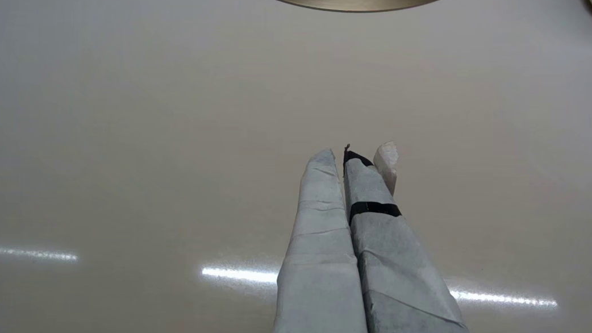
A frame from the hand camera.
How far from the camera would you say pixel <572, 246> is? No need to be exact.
207 mm.
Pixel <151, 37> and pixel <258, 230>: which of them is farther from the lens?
Pixel <151, 37>.
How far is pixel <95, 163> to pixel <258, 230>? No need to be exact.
128 mm.
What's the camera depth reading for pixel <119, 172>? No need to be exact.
254 mm.
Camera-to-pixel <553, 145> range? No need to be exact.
244 mm.
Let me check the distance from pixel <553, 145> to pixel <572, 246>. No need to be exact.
74 mm.
